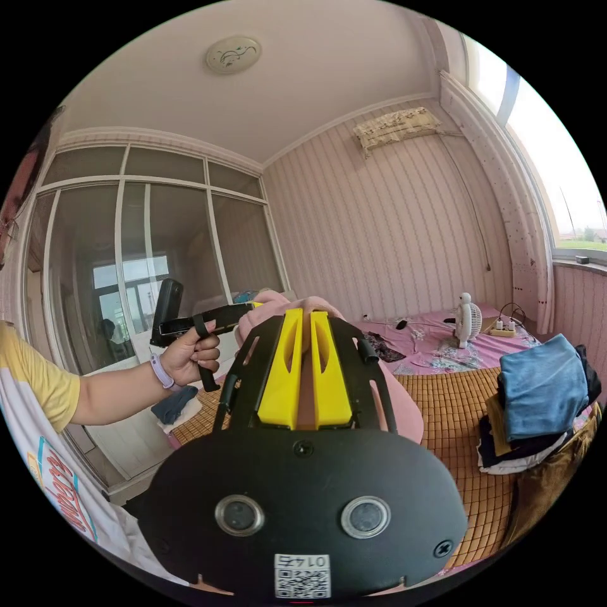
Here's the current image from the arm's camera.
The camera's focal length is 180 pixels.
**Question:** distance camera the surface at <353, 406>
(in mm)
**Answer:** 61 millimeters.

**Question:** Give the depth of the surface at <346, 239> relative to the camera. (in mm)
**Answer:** The camera is 2009 millimeters from the surface at <346, 239>.

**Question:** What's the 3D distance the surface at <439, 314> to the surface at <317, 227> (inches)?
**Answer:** I'd say 69.2 inches.

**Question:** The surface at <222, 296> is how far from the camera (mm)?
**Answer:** It's 1828 millimeters away.

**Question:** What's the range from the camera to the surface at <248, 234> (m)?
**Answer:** Roughly 2.218 meters.

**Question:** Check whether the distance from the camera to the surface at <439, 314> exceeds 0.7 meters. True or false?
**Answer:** True

